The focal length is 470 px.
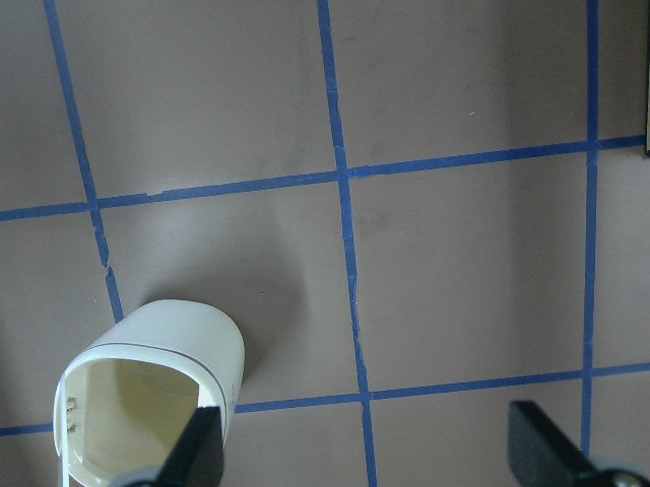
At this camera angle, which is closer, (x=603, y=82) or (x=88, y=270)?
(x=603, y=82)

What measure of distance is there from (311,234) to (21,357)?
0.336 m

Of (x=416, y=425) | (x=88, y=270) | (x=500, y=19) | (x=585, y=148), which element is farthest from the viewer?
(x=416, y=425)

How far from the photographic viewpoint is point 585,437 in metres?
0.513

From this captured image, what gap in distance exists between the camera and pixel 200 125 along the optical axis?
43.4 centimetres

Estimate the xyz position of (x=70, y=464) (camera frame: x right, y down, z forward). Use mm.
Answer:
(-201, 173, 359)

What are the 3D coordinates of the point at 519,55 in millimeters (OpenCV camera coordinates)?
(168, -166, 418)

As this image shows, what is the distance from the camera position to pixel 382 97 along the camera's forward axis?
16.84 inches

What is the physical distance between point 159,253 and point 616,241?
450mm

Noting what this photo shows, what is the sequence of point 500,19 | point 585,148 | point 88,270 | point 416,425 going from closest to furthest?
point 500,19
point 585,148
point 88,270
point 416,425

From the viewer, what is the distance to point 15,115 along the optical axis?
431mm

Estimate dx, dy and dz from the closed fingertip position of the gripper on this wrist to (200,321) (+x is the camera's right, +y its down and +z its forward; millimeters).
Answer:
(-130, 14, 268)

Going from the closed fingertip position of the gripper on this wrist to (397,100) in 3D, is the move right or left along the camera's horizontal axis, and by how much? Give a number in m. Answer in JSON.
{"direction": "right", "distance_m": 0.050}

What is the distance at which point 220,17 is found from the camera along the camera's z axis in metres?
0.411

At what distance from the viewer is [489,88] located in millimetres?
425

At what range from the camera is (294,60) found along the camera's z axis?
420 millimetres

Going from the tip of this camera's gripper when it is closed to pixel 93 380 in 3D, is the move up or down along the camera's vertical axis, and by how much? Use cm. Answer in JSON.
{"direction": "down", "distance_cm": 5.7}

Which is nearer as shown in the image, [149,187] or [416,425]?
[149,187]

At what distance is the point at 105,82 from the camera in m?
0.425

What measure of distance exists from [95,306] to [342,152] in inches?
11.64

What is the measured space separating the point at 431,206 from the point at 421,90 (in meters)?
0.107

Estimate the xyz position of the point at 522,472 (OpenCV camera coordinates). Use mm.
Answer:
(55, 67, 135)

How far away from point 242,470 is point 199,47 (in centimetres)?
44.4

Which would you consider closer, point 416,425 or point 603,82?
point 603,82

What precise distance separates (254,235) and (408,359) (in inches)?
8.09

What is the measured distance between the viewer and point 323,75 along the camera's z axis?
42.3cm

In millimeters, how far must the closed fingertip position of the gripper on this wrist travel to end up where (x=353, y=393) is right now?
357
